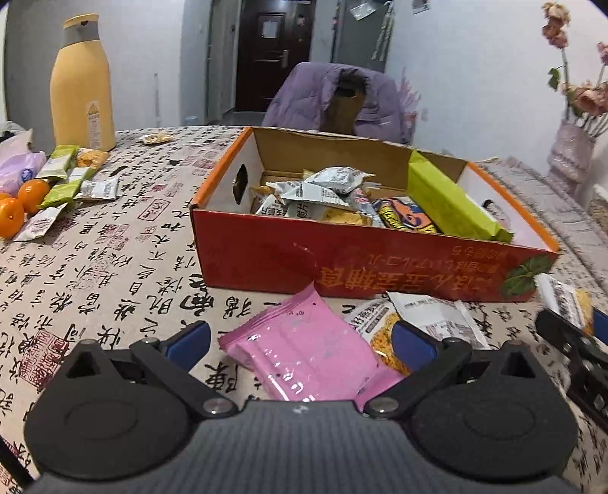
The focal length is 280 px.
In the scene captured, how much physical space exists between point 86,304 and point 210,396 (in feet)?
0.622

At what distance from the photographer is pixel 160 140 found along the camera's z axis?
48.4cm

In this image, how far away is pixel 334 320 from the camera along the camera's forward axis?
17.0 centimetres

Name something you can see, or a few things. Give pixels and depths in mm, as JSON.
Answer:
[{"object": "table", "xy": [114, 247], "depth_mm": 234}, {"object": "pink packet", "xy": [304, 353], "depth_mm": 151}]

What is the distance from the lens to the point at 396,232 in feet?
0.569

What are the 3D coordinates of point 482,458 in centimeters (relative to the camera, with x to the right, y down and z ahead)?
(3.4, 3.9, 3.5)

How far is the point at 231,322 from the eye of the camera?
0.189m

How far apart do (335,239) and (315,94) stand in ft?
3.499

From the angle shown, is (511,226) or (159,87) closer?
(511,226)

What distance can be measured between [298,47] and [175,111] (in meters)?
2.600

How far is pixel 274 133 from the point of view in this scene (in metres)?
0.350

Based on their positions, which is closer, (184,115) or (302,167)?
(302,167)

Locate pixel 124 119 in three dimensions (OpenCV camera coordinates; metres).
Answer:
(-1.786, -1.349, 2.221)

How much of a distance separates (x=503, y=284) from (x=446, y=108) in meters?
1.607

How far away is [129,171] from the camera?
377mm

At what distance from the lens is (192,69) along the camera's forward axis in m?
2.320

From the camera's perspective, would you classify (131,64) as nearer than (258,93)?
Yes

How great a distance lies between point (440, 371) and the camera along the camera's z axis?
0.237ft
